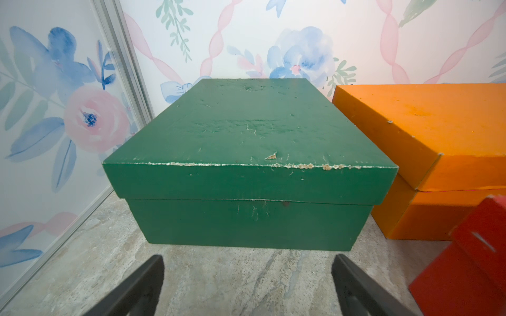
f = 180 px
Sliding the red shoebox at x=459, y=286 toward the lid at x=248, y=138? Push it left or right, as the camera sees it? Left.
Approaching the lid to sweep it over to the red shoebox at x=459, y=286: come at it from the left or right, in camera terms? Left.
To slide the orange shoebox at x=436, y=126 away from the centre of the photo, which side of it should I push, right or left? Left.
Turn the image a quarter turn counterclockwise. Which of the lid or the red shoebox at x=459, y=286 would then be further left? The lid.
